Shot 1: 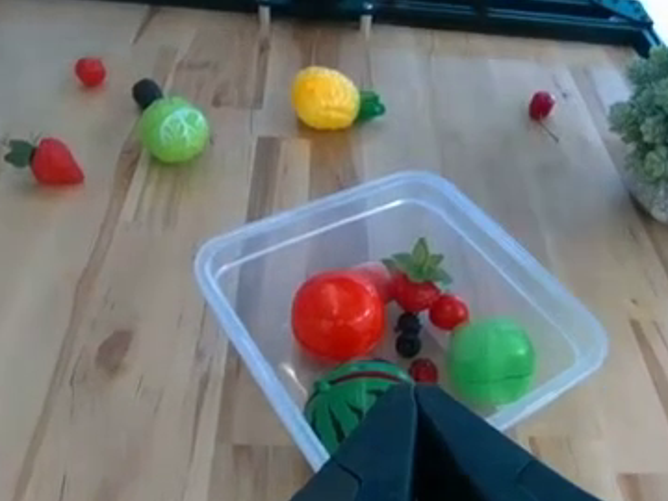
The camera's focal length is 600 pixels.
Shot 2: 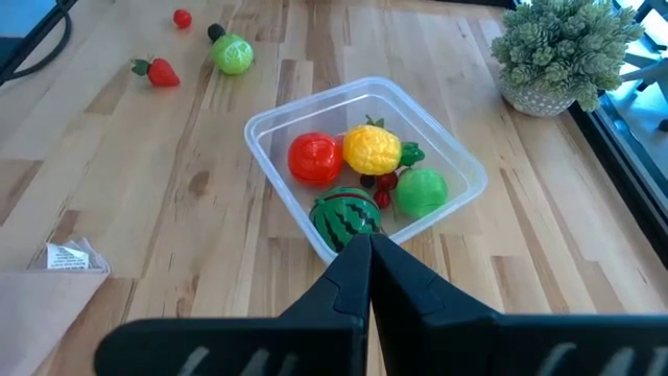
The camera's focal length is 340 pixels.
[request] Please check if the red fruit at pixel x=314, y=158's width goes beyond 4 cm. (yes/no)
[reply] yes
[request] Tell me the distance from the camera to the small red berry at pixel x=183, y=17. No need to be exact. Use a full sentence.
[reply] Measured from the camera, the small red berry at pixel x=183, y=17 is 52 cm away.
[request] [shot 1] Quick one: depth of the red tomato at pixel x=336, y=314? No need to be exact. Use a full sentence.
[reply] The red tomato at pixel x=336, y=314 has a depth from the camera of 33 cm.
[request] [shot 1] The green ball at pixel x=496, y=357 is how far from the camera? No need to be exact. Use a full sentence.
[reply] The z-distance from the camera to the green ball at pixel x=496, y=357 is 30 cm.
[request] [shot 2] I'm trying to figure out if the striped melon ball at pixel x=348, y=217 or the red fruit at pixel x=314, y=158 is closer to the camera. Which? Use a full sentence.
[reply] Comparing the striped melon ball at pixel x=348, y=217 with the red fruit at pixel x=314, y=158, the nearer to the camera is the striped melon ball.
